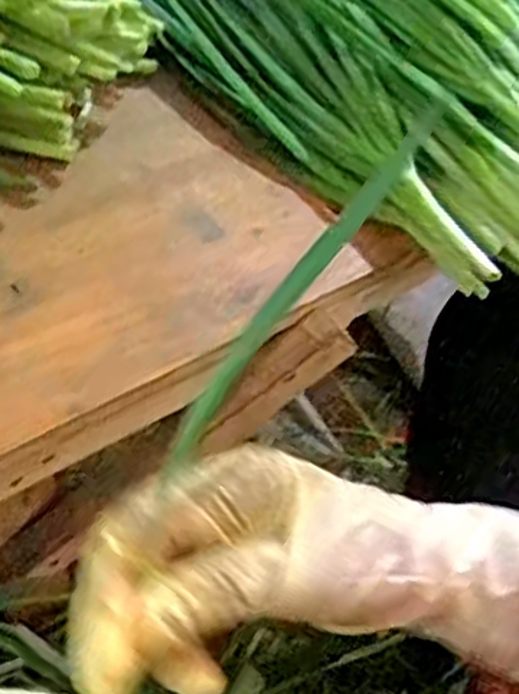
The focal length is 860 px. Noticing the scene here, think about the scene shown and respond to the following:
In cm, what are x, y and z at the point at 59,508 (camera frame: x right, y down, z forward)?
(-10.4, 8.4, 43.3)

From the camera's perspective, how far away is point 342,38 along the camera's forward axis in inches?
17.84

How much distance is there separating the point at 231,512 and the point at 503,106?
0.265 meters

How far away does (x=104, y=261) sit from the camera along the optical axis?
15.80 inches

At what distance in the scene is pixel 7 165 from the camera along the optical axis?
427mm

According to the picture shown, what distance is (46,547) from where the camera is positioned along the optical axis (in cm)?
43.6

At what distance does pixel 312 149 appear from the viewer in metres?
0.447

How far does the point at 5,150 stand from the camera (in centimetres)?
43.4

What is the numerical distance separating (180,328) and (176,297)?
0.060ft

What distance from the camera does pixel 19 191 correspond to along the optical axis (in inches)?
16.56

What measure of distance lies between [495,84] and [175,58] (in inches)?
6.51

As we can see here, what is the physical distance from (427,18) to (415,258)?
118mm

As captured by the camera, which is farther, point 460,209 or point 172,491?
point 460,209

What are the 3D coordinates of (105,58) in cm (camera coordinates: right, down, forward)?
(-7.3, -13.2, 42.1)

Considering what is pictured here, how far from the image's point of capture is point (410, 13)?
1.508 ft

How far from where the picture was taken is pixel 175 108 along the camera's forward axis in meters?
0.479

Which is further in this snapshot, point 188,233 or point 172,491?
point 188,233

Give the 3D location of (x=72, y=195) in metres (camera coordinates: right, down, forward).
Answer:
(-0.092, -0.072, 0.426)

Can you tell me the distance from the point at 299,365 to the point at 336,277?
0.052 m

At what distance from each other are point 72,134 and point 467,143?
18.9cm
